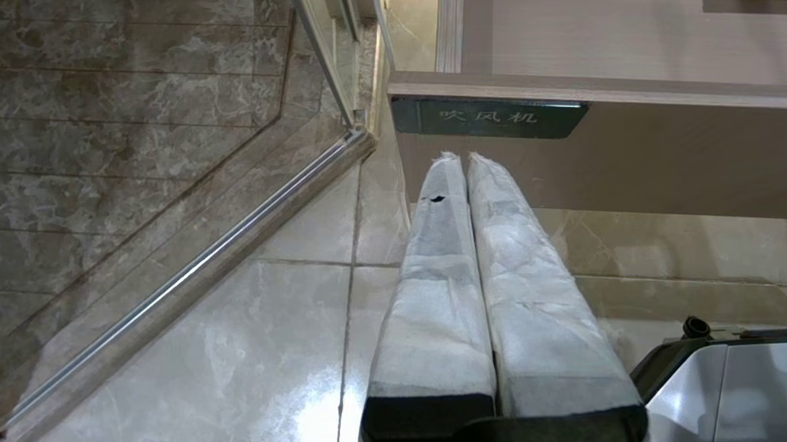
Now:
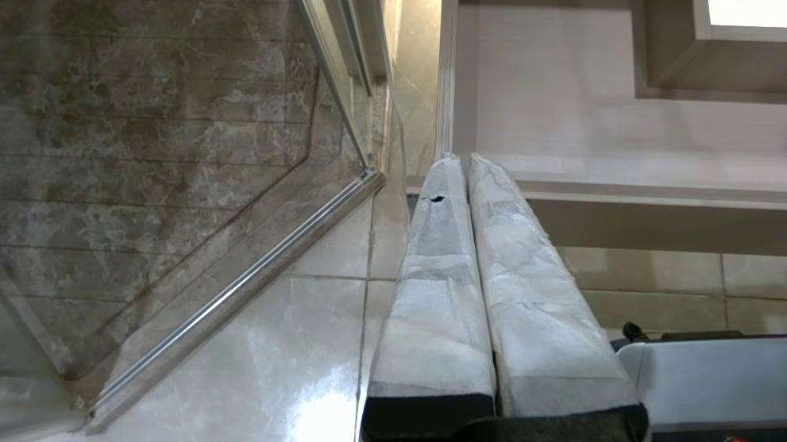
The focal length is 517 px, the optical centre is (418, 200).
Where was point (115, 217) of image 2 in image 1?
[43, 190]
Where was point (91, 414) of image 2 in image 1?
[1, 435]
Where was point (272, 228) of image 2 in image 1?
[235, 202]
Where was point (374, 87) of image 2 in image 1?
[361, 31]
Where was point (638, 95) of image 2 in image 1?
[707, 8]
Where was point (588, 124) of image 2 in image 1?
[642, 49]
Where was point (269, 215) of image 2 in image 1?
[232, 186]
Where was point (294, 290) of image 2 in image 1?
[262, 277]
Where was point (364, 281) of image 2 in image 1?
[349, 267]
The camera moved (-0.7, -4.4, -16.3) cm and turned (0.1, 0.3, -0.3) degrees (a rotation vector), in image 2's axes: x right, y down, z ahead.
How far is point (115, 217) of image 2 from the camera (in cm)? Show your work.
In image 1: (43, 190)
Lens distortion: small
With the camera's turn undone = (43, 190) rotated by (-0.1, -0.3, 0.3) degrees = (39, 189)
Shift in x = 39 − 115 = -76 px
Pixels from centre = 39 − 418 = -379 px
Depth = (focal length × move right − pixels from centre × move ahead) / shift = (517 × (-0.7) − (-379) × (-16.3)) / (-76) = (-361.9 − 6177.7) / (-76) = -6539.6 / (-76) = 86.0 cm
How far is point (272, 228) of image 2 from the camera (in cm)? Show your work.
In image 1: (235, 202)
Lens distortion: small
With the camera's turn undone = (235, 202) rotated by (-0.1, -0.3, 0.3) degrees = (232, 202)
Shift in x = 232 − 272 = -40 px
Pixels from centre = 232 − 418 = -186 px
Depth = (focal length × move right − pixels from centre × move ahead) / shift = (517 × (-0.7) − (-186) × (-16.3)) / (-40) = (-361.9 − 3031.8) / (-40) = -3393.7 / (-40) = 84.8 cm
